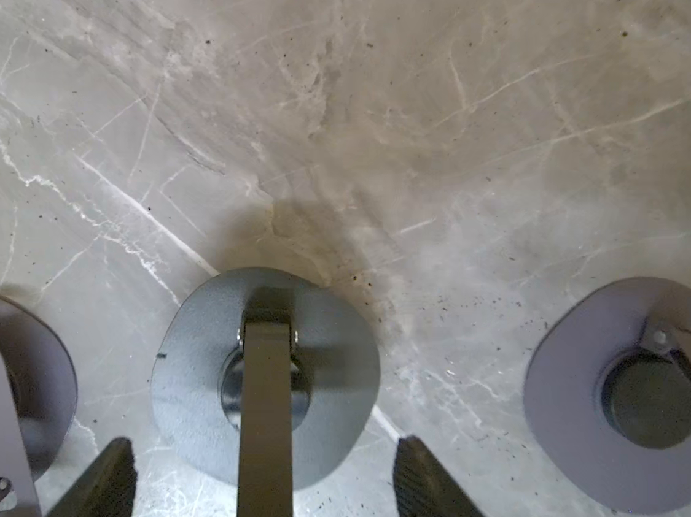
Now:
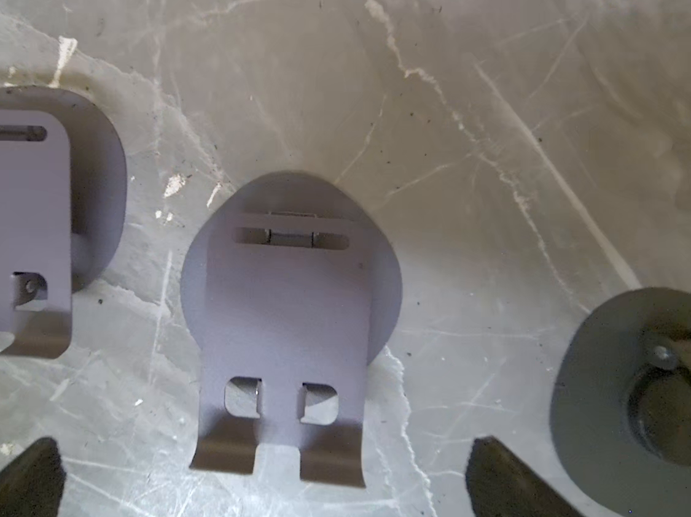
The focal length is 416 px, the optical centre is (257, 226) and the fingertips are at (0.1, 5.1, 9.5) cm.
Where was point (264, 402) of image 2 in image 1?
out of view
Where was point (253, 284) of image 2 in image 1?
out of view
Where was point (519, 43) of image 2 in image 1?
[110, 129]
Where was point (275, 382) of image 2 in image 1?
out of view
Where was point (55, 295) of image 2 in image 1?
out of view
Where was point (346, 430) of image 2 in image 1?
[25, 510]
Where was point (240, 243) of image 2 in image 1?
out of view
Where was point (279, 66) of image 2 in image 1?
out of view
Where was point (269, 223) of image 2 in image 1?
out of view
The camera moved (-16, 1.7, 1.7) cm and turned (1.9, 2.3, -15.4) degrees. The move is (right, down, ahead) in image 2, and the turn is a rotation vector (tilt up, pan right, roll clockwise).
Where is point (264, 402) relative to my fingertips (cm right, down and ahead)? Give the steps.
Same point in image 1: out of view, so can't triangulate
Estimated depth ≈ 14.9 cm
Right of the camera ≈ 0.2 cm
Down from the camera ≈ 5.9 cm
Offset = (right, down, depth) - fingertips = (0.2, 5.9, 14.9) - (0.1, 5.1, 9.5) = (0.1, 0.8, 5.4) cm
Would the fingertips close on that exact spot? no
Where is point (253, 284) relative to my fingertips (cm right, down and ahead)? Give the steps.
Same point in image 1: out of view, so can't triangulate
Estimated depth ≈ 14.9 cm
Right of the camera = (x - centre x) × depth / focal length = (253 - 257) × 14.9 / 416 = -0.1 cm
Down from the camera = (y - centre y) × depth / focal length = (284 - 226) × 14.9 / 416 = 2.1 cm
Offset = (right, down, depth) - fingertips = (-0.1, 2.1, 14.9) - (0.1, 5.1, 9.5) = (-0.2, -3.0, 5.4) cm
Would the fingertips close on that exact spot? no
